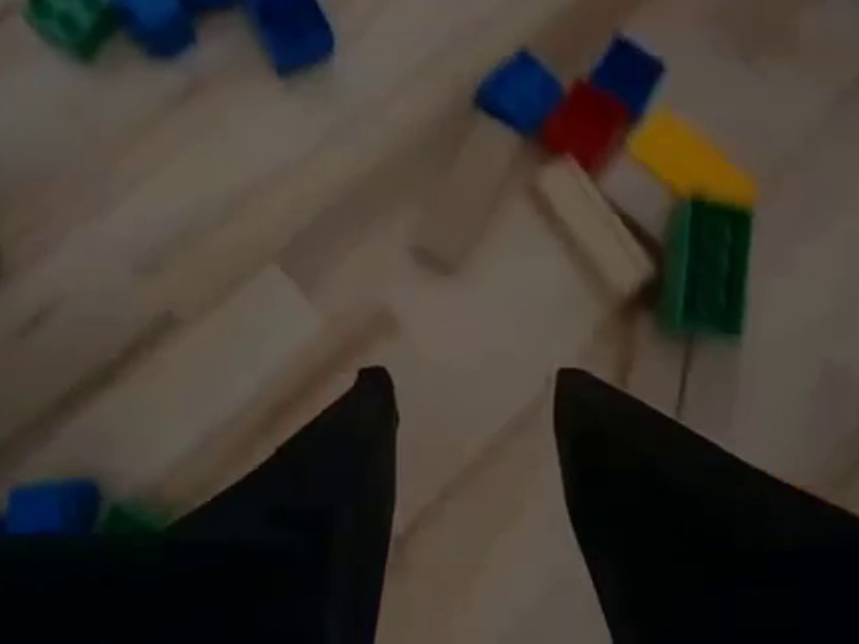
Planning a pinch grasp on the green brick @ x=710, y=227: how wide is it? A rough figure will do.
around 0.04 m
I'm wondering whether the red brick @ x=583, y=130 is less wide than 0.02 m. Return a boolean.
false
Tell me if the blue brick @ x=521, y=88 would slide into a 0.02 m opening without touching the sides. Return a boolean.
false
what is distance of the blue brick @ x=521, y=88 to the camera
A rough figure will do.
around 0.32 m
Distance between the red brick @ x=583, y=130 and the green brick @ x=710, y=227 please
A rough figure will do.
around 0.08 m
